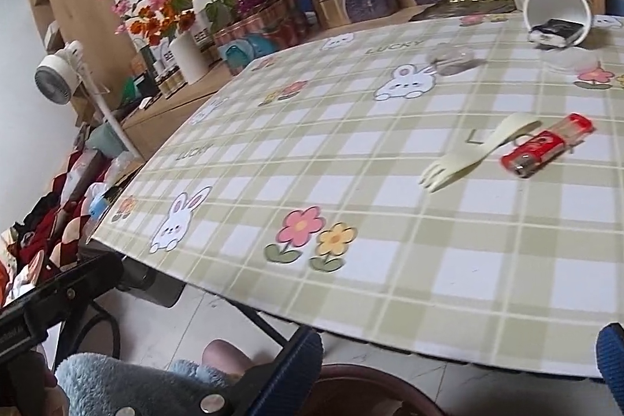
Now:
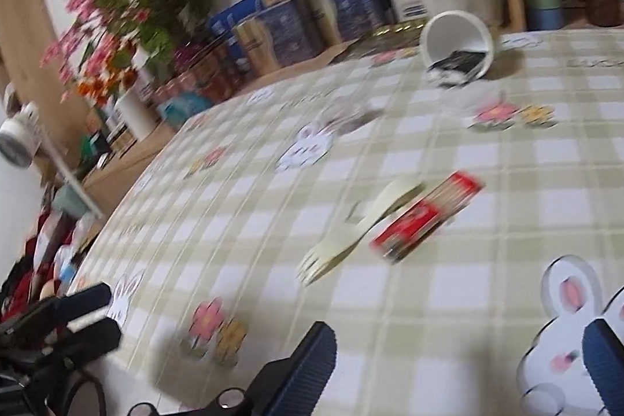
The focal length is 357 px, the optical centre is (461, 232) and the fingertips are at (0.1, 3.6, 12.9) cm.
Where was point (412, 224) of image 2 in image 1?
[540, 147]
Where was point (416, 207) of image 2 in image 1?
[541, 135]
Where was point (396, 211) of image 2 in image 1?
[517, 139]
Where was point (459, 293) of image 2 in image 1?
[587, 207]
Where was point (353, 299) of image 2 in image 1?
[483, 207]
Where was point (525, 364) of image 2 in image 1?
out of view
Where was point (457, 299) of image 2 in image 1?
[586, 213]
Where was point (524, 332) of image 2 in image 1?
out of view
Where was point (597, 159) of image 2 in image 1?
out of view
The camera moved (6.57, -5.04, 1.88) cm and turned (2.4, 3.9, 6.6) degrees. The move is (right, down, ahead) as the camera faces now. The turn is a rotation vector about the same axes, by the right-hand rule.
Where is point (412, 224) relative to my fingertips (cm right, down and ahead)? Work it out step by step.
Match in image 1: (540, 147)
Lens distortion: small
Without the rotation = (540, 147) rotated by (-2.4, -3.9, -6.6) degrees = (505, 157)
Shift in x = 505 - 412 = 93 px
Pixels from centre = 505 - 461 = 44 px
Depth = (focal length × move right - pixels from centre × move ahead) / shift = (357 × 6.57 - 44 × 1.88) / 93 = (2345.49 - 82.72) / 93 = 2262.77 / 93 = 24.3 cm
Right of the camera = (x - centre x) × depth / focal length = (412 - 461) × 24.3 / 357 = -3.3 cm
Down from the camera = (y - centre y) × depth / focal length = (224 - 232) × 24.3 / 357 = -0.5 cm
From the fingertips = (right, down, depth) - fingertips = (-3.3, -0.5, 24.3) - (0.1, 3.6, 12.9) = (-3.4, -4.1, 11.4) cm
Would closing now pinch that exact spot? no
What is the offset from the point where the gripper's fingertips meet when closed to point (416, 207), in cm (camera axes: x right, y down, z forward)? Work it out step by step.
Match in image 1: (541, 135)
Lens distortion: small
Without the rotation = (541, 135) rotated by (-2.4, -3.9, -6.6) degrees = (505, 145)
Shift in x = 505 - 416 = 89 px
Pixels from centre = 505 - 461 = 44 px
Depth = (focal length × move right - pixels from centre × move ahead) / shift = (357 × 6.57 - 44 × 1.88) / 89 = (2345.49 - 82.72) / 89 = 2262.77 / 89 = 25.4 cm
Right of the camera = (x - centre x) × depth / focal length = (416 - 461) × 25.4 / 357 = -3.2 cm
Down from the camera = (y - centre y) × depth / focal length = (207 - 232) × 25.4 / 357 = -1.8 cm
From the fingertips = (right, down, depth) - fingertips = (-3.2, -1.8, 25.4) - (0.1, 3.6, 12.9) = (-3.3, -5.4, 12.5) cm
Would closing now pinch that exact spot? no
